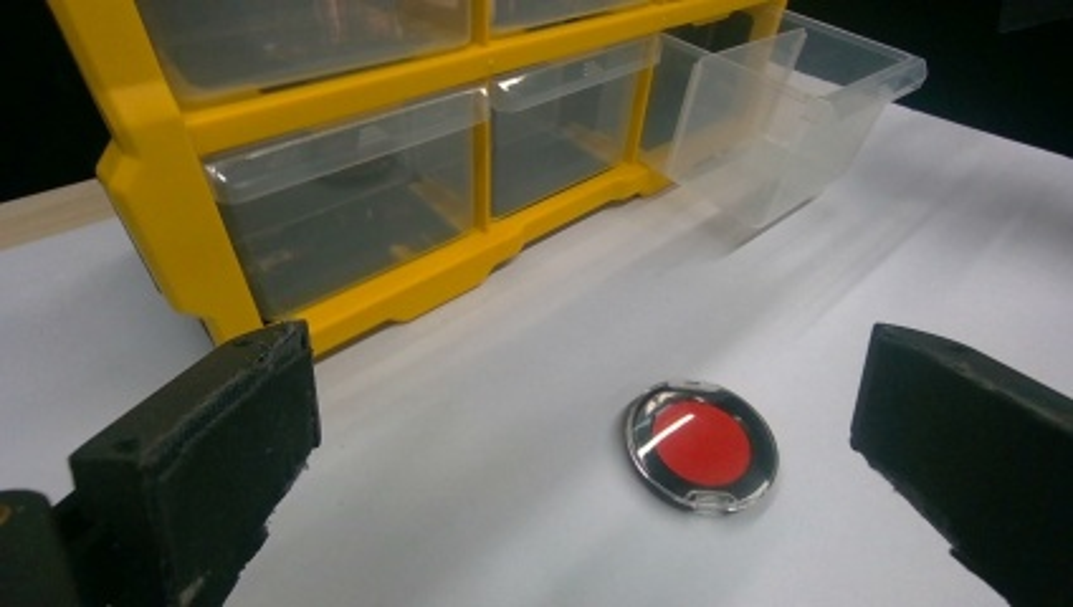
* **the red disc width, estimated:** 4 centimetres.
